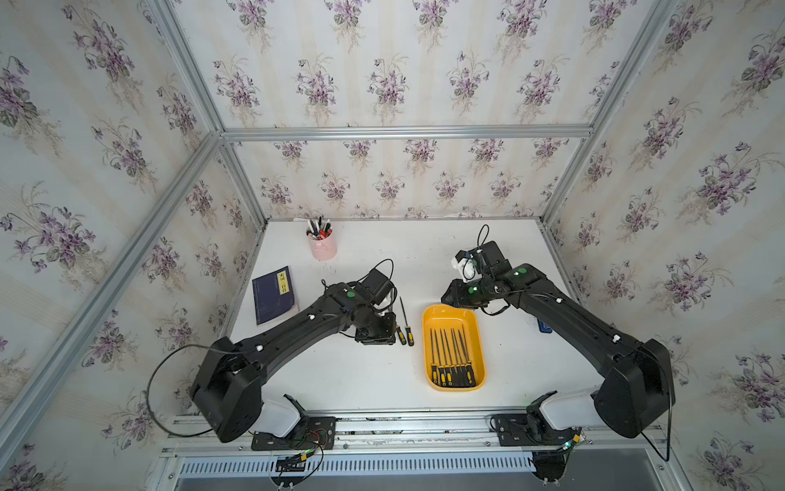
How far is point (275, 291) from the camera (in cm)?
100.0
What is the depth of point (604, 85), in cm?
88.1
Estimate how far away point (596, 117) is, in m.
0.937
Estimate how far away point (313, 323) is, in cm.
51.5
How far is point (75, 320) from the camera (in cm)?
52.5
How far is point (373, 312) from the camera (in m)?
0.681
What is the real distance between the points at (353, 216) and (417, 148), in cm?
39.2
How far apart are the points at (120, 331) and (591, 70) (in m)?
1.339
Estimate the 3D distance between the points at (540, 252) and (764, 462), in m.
0.714
